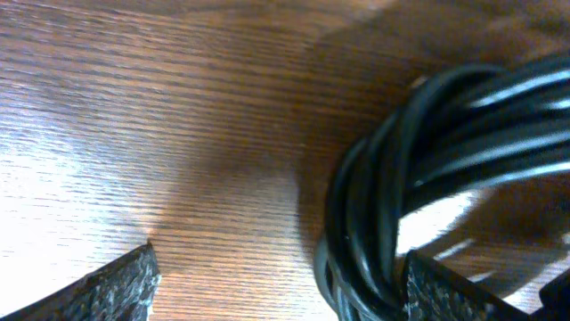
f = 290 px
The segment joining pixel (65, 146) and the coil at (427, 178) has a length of 100 millimeters.
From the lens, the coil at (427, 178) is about 75 millimeters away.
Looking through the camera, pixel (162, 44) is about 74 millimeters away.
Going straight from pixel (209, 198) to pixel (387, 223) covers 53 millimeters.
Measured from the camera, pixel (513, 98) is 69 millimeters away.
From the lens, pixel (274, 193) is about 91 millimeters away.
